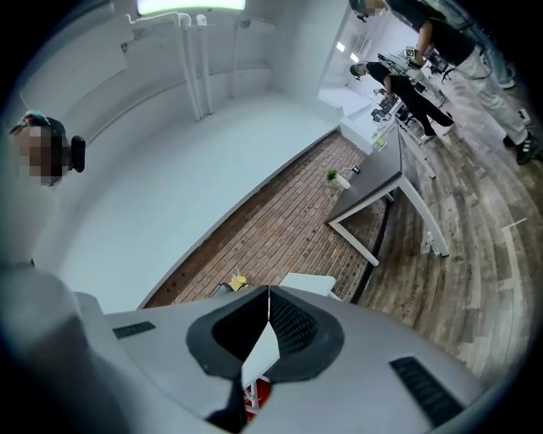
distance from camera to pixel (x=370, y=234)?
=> Estimated at 47.0 in.
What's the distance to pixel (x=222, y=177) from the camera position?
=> 39.5 in from the camera.
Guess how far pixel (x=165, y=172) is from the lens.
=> It's 36.5 in away.
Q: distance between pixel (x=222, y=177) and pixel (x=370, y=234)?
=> Just about 62.0 in.
